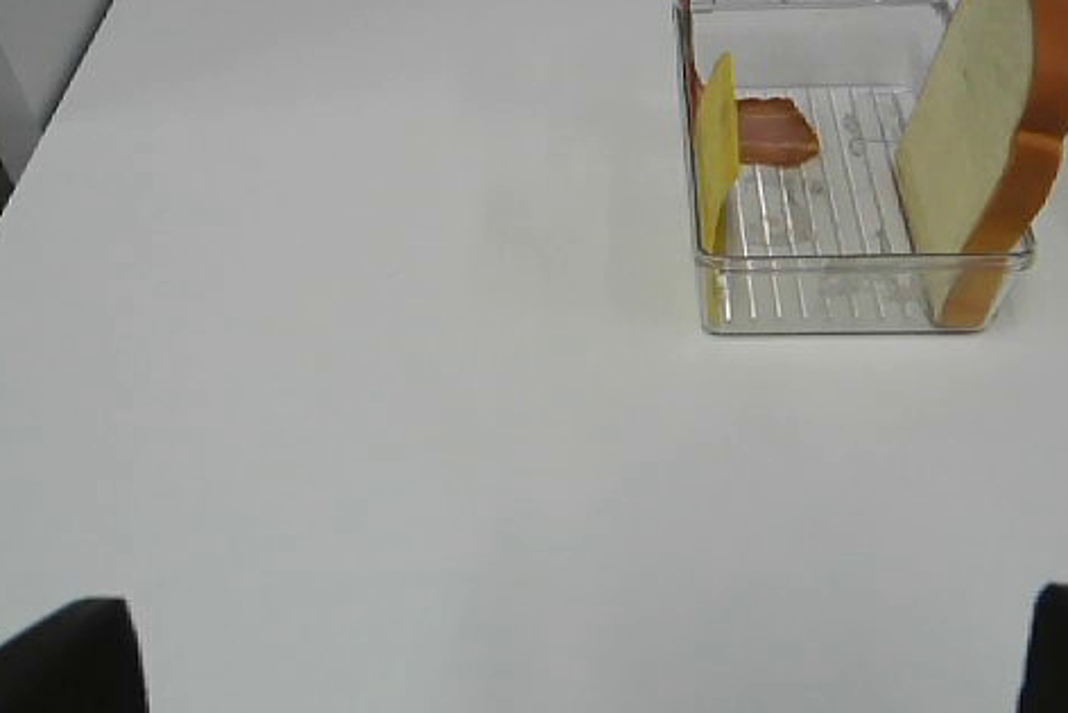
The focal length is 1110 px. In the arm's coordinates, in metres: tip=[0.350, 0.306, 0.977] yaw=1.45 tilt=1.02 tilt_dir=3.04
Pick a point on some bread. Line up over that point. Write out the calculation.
Bread: at (980, 152)
Spot straight below the gripper: below the picture
Gap right in the picture ≈ 0.154 m
Gap up in the picture ≈ 0.287 m
Picture right, in the arm's axes = (cos(yaw), sin(yaw)) = (cos(1.45), sin(1.45)) = (0.121, 0.993)
Picture up, in the arm's axes = (-sin(yaw), cos(yaw)) = (-0.993, 0.121)
Move = gap right · picture right + gap up · picture up = 0.154 · (0.121, 0.993) + 0.287 · (-0.993, 0.121) = (-0.266, 0.188) m
Goal = tip + move = (0.350, 0.306) + (-0.266, 0.188) = (0.084, 0.494) m
Distance to move = √((-0.266)² + 0.188²) = 0.326 m
Lined up before the move (within 0.02 m)? 0.326 ≥ 0.02, so no
